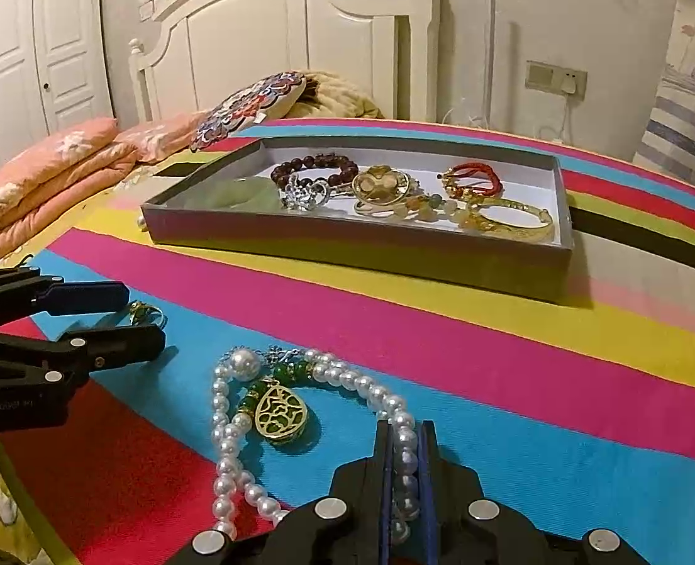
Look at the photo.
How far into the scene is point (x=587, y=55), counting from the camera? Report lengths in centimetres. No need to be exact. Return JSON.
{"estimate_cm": 80}
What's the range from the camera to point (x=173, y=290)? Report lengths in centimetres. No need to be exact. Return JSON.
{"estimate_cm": 22}
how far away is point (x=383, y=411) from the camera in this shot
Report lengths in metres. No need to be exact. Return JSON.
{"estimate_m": 0.13}
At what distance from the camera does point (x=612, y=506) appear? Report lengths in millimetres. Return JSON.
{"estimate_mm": 91}
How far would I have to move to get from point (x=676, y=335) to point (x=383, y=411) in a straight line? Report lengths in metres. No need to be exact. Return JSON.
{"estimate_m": 0.16}
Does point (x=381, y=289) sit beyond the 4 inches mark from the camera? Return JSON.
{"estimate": true}
